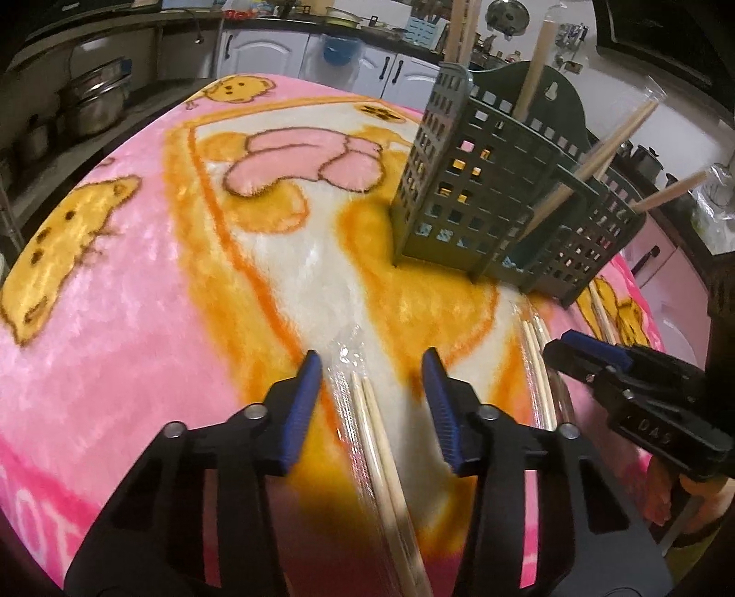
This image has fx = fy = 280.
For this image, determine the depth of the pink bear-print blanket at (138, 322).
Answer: around 0.102 metres
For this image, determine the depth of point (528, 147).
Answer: around 0.116 metres
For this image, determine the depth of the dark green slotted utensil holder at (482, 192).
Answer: around 0.141 metres
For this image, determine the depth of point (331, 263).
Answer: around 0.161 metres
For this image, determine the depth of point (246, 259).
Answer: around 0.145 metres
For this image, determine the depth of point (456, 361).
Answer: around 0.142 metres
